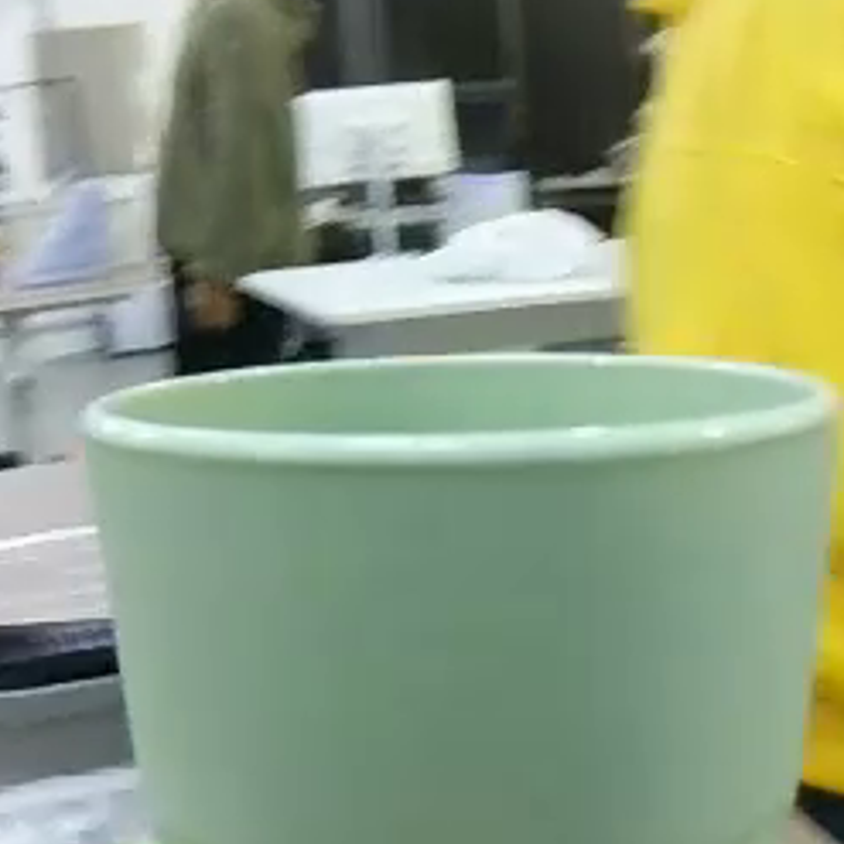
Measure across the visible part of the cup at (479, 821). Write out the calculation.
Physical size ≈ 6.1 cm
Endpoints: (152, 821), (784, 821)
Apparent size = 784 - 152 = 632 px
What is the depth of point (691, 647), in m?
0.096
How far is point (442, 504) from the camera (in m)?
0.089
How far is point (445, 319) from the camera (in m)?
1.857
